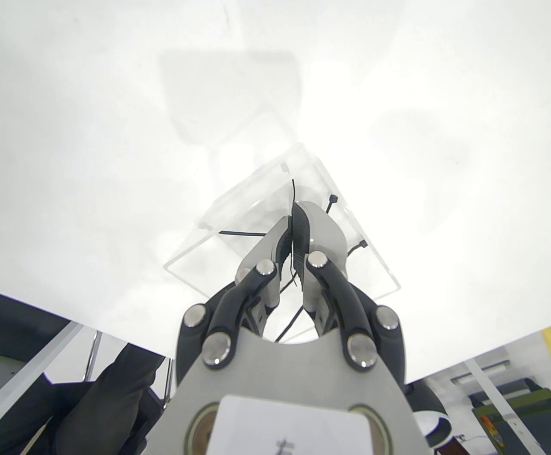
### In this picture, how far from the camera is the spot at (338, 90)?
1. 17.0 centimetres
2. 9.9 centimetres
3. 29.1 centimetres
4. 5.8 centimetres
2. 9.9 centimetres

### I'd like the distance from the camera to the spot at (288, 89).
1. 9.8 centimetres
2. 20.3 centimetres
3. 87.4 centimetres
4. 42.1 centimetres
1. 9.8 centimetres

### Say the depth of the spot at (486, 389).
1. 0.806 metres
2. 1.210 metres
2. 1.210 metres

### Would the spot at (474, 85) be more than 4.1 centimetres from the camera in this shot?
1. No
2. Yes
2. Yes

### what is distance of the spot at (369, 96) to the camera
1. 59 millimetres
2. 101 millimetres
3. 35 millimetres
2. 101 millimetres

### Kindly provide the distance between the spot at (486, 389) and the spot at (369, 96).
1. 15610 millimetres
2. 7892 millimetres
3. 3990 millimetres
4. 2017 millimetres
4. 2017 millimetres

